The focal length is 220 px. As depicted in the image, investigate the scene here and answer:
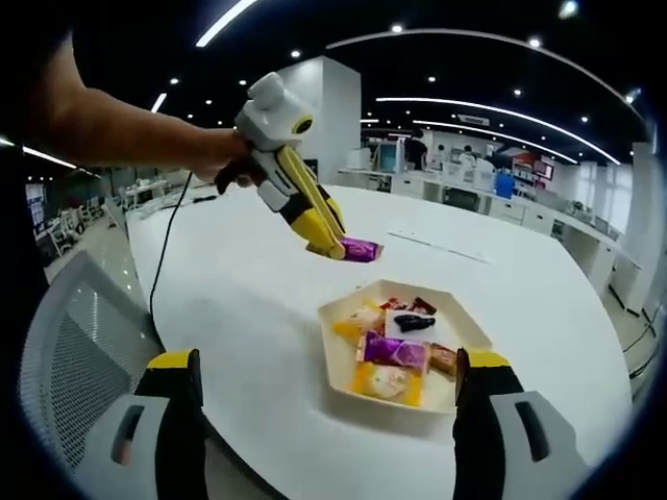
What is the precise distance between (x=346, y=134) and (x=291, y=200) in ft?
10.75

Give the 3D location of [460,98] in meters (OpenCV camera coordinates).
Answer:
(2.762, -3.332, 3.171)

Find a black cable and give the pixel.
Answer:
[163, 254]

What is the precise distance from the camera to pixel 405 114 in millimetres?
4868

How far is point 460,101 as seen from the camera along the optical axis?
126.08 inches

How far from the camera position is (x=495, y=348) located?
220mm

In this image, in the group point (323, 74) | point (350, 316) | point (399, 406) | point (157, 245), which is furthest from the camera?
point (323, 74)

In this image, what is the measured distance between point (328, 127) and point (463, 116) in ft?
13.87

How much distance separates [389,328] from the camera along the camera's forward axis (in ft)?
0.83

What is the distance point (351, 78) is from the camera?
2.62m

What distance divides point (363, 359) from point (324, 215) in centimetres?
16.5

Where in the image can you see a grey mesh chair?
(78, 344)

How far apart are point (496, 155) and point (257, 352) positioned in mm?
6295

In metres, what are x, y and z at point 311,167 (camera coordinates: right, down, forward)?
(-0.259, -1.172, 2.774)

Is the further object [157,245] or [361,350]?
[157,245]

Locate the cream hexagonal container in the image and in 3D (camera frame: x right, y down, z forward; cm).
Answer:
(336, 367), at (0.6, 11.7, 20.7)

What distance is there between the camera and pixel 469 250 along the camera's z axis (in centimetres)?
51.1

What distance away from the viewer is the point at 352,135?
3075mm

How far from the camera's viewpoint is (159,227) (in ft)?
2.27

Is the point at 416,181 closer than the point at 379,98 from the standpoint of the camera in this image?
Yes
